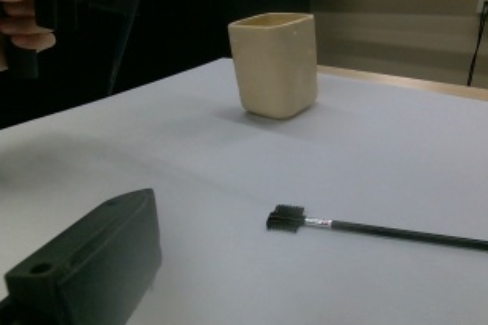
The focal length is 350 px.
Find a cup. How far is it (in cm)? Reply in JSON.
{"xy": [273, 38], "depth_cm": 36.6}
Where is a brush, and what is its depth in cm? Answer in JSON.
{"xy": [285, 219], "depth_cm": 26.4}
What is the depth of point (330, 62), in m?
1.747
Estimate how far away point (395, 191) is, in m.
0.286
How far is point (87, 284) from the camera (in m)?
0.060
